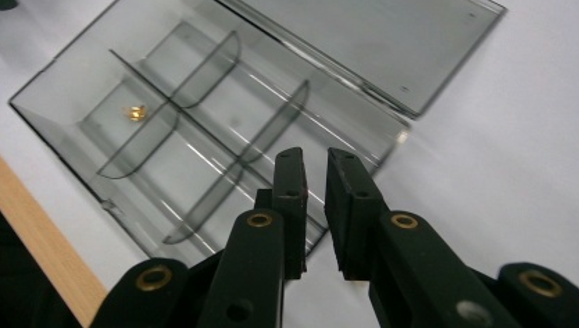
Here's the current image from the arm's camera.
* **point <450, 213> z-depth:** 168 mm
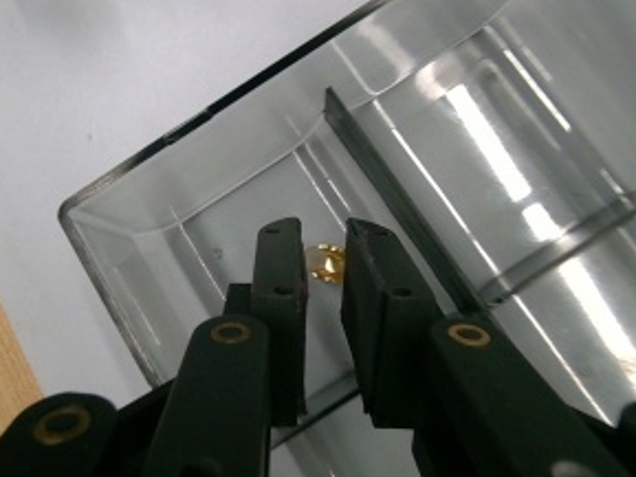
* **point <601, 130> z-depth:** 129 mm
